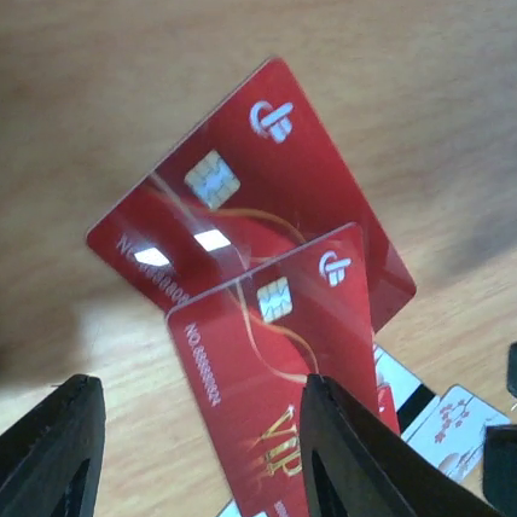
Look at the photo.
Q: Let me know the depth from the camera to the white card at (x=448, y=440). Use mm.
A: ~181 mm
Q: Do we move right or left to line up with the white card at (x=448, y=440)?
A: right
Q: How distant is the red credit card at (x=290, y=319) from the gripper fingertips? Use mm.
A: ~36 mm
